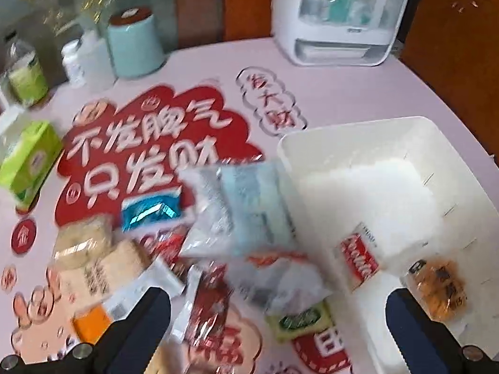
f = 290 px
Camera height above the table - 31 centimeters
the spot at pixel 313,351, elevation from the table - 0 centimeters
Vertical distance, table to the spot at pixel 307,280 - 7 centimeters
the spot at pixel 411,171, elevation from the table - 0 centimeters
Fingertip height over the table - 18 centimeters
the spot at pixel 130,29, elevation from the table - 11 centimeters
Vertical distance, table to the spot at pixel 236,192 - 3 centimeters
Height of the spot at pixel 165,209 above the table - 2 centimeters
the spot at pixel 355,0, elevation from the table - 16 centimeters
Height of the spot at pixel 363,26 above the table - 11 centimeters
